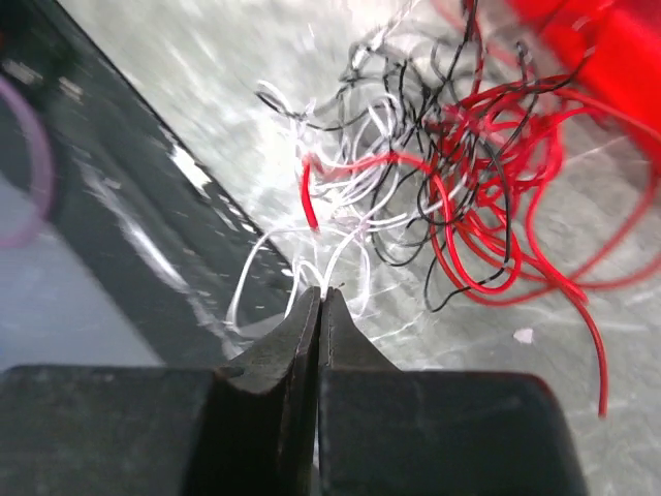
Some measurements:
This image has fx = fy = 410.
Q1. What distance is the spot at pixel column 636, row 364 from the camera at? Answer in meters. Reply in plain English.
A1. The spot at pixel column 636, row 364 lies at roughly 0.204 m from the camera.

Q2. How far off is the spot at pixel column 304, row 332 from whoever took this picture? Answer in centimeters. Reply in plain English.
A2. In camera coordinates, the spot at pixel column 304, row 332 has a depth of 9.8 cm.

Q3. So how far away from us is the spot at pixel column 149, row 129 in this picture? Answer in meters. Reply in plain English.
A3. Along the camera's viewing axis, the spot at pixel column 149, row 129 is 0.270 m out.

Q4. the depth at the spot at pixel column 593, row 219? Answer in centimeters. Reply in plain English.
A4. The z-distance from the camera to the spot at pixel column 593, row 219 is 20.4 cm.

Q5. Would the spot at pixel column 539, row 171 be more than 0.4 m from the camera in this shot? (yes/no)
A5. no

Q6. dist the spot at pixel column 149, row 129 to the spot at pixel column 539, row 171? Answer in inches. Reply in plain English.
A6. From the spot at pixel column 149, row 129 to the spot at pixel column 539, row 171 it is 9.5 in.

